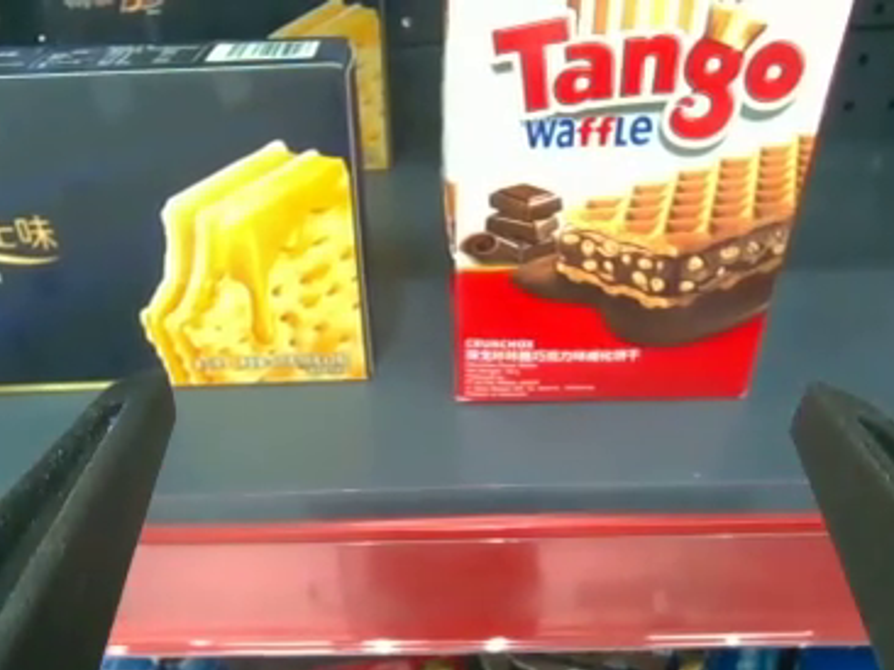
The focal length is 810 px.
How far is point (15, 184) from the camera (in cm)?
23.8
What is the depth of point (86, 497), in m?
0.10
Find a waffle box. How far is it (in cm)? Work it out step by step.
Position in the image: (633, 106)
Endpoints: (445, 200), (797, 200)
Size in pixels = 797 - 445 = 352 px
Physical size ≈ 9.9 cm
Depth = focal length * physical size / size in pixels = 810 * 9.9 / 352 = 22.8 cm
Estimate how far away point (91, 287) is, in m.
0.26
